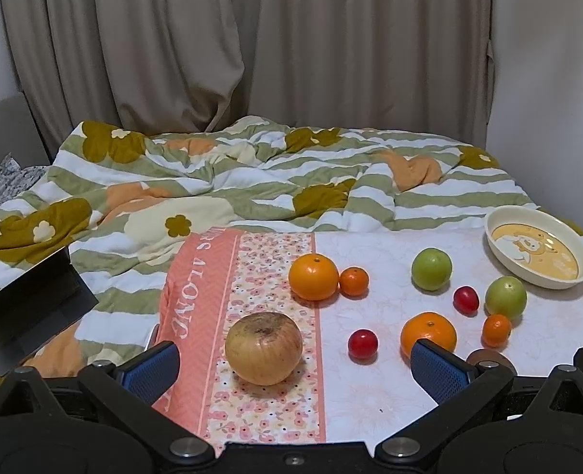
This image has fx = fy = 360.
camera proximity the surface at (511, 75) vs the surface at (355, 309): the surface at (355, 309)
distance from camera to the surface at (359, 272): 43 centimetres
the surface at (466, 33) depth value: 129 centimetres
